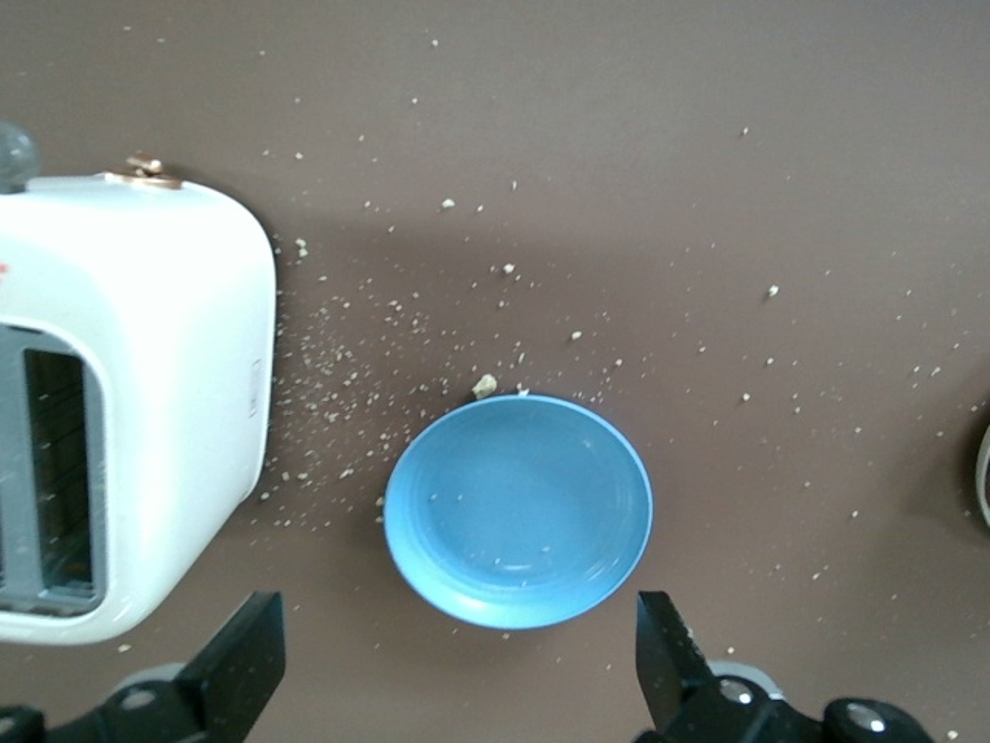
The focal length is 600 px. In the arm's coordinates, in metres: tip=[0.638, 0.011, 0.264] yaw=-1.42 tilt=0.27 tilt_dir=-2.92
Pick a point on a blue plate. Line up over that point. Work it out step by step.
Blue plate: pixel (518, 511)
Where the gripper would land: (476, 332)
Gap right in the picture ≈ 0.028 m
Gap up in the picture ≈ -0.141 m
Picture right, in the arm's axes = (cos(yaw), sin(yaw)) = (cos(-1.42), sin(-1.42)) = (0.150, -0.989)
Picture up, in the arm's axes = (-sin(yaw), cos(yaw)) = (0.989, 0.150)
Move = gap right × picture right + gap up × picture up = 0.028 × (0.150, -0.989) + (-0.141) × (0.989, 0.150) = (-0.135, -0.049) m
Target = tip + move = (0.638, 0.011) + (-0.135, -0.049) = (0.503, -0.038) m
Distance to move = √((-0.135)² + (-0.049)²) = 0.144 m
Already lined up (within 0.02 m)? 0.144 ≥ 0.02, so no
